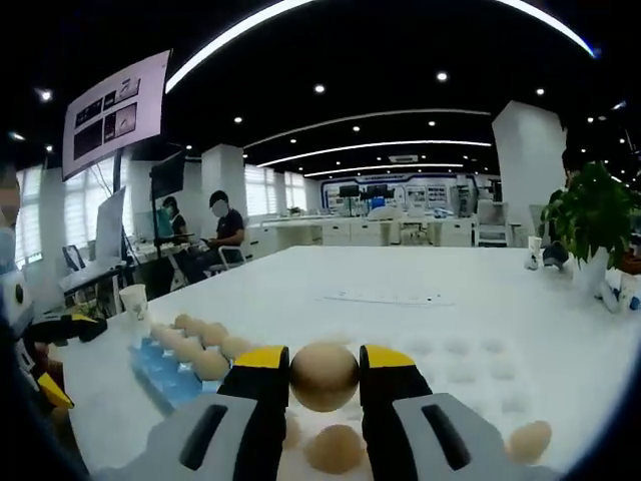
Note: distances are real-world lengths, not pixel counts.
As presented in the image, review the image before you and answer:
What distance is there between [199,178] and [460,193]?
227.18 inches

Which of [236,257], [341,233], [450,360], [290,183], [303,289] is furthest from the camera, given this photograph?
[290,183]

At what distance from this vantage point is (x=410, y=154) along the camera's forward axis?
5.115 metres

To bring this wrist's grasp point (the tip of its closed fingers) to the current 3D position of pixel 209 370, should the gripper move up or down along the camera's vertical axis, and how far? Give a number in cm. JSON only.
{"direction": "down", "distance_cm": 7.4}

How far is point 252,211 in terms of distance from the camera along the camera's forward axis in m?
5.617

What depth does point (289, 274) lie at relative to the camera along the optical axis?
68.3cm

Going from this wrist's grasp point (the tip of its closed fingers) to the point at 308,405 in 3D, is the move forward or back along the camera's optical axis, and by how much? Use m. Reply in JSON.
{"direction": "back", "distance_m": 0.040}

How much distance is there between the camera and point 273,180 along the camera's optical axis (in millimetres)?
6103

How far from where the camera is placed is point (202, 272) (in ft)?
6.190

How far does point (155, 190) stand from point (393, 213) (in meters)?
2.857

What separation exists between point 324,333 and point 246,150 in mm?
5788

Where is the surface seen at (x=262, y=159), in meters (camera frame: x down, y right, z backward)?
(-2.557, -1.764, -5.540)

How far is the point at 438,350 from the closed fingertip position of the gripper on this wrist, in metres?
0.163

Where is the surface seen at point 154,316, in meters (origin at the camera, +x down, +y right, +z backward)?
(0.163, -0.409, -0.369)

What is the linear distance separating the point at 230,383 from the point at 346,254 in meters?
0.855

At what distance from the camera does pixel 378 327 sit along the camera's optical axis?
335 mm

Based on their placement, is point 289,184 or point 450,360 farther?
point 289,184

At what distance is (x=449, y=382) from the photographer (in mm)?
152

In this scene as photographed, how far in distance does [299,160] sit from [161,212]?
4952 mm

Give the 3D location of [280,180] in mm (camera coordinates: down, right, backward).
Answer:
(-2092, -1335, -6214)

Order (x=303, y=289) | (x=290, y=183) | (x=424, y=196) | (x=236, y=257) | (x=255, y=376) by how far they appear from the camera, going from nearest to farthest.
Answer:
1. (x=255, y=376)
2. (x=303, y=289)
3. (x=236, y=257)
4. (x=424, y=196)
5. (x=290, y=183)

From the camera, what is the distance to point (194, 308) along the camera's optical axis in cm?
43.2

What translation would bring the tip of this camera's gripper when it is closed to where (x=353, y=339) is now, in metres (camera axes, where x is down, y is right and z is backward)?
(0.065, 0.027, -0.134)

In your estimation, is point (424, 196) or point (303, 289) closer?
point (303, 289)

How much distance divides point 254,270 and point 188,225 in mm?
2304

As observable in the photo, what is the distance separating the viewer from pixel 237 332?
0.338 m

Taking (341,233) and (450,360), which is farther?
(341,233)
